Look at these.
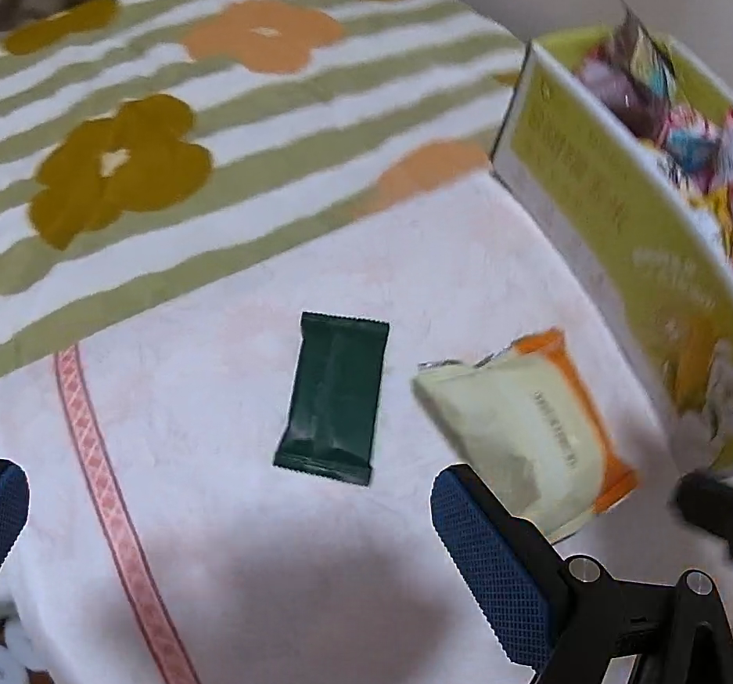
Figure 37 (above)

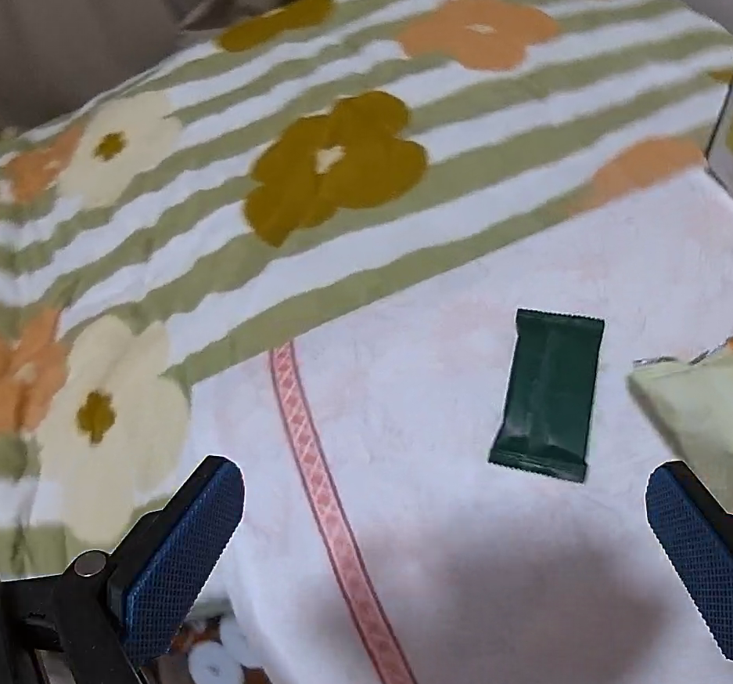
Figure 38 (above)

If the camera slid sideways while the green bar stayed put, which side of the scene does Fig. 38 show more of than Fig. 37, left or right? Left
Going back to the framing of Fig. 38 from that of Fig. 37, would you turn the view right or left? Left
